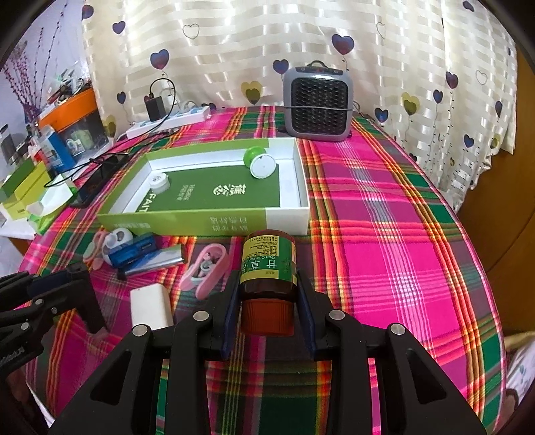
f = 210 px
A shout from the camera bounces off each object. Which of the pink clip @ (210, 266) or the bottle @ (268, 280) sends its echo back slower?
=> the pink clip
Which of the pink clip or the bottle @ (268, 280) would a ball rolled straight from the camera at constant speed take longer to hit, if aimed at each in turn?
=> the pink clip
